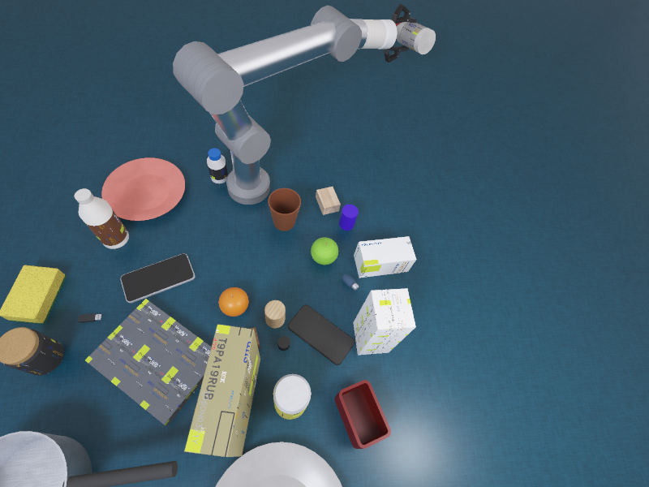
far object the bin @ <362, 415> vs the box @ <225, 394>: the bin
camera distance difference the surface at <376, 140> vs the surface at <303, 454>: 44.1 centimetres
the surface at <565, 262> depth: 99.1 centimetres
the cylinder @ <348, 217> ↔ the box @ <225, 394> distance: 51.0 centimetres
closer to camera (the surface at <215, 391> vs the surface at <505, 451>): the surface at <215, 391>
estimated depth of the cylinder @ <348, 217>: 91.8 centimetres
